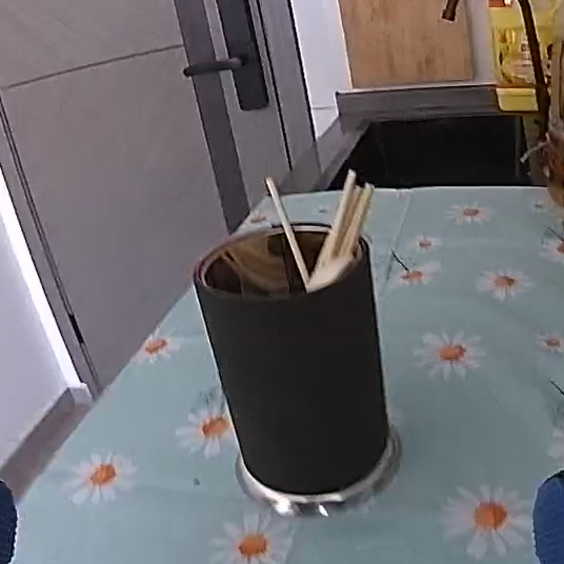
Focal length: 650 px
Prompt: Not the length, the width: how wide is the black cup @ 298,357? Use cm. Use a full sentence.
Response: The black cup @ 298,357 is roughly 9.9 cm across.

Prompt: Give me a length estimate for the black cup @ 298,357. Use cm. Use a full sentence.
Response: Taking its longest dimension, the black cup @ 298,357 measures about 17.8 cm.

